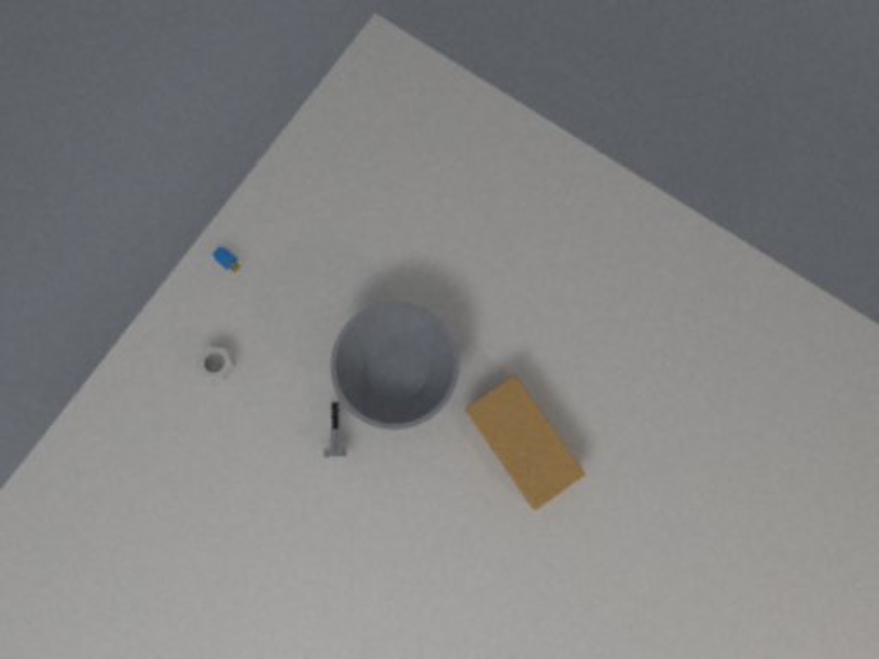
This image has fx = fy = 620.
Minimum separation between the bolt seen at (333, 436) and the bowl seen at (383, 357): 0.018 meters
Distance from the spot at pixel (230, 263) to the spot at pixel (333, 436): 0.176 meters
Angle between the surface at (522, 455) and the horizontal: 0 degrees
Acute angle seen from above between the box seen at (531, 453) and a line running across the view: 56 degrees
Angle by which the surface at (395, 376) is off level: 0 degrees
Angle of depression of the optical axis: 80 degrees
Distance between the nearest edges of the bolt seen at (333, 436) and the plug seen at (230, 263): 0.143 meters
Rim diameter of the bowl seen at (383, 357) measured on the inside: 0.093 meters
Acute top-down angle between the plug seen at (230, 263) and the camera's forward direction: 49 degrees
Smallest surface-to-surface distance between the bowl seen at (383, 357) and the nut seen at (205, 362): 0.090 meters
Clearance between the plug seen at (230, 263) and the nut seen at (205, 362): 0.068 meters
